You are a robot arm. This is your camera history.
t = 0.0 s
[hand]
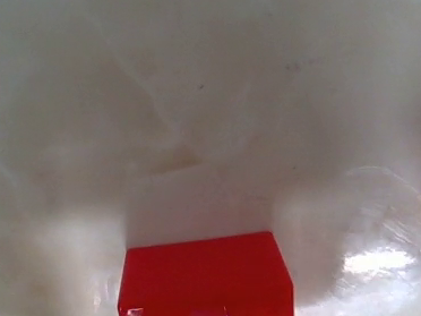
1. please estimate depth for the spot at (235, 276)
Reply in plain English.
Approximately 8.2 centimeters.
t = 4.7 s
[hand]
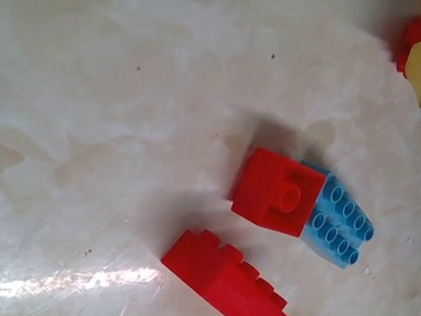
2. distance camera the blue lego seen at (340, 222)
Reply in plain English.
Maybe 23.6 centimeters.
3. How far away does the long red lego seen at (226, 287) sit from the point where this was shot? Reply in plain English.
Its depth is about 17.9 centimeters.
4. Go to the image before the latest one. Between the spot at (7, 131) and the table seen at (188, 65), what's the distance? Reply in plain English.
Best guess: 3.6 centimeters.
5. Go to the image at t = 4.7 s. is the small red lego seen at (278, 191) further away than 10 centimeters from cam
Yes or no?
yes
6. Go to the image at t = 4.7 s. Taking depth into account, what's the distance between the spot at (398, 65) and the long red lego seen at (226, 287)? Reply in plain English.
Approximately 16.4 centimeters.
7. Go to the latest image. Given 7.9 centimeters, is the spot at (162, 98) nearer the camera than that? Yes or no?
no
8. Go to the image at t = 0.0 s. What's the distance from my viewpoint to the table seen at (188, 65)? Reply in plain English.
That's 8.2 centimeters.
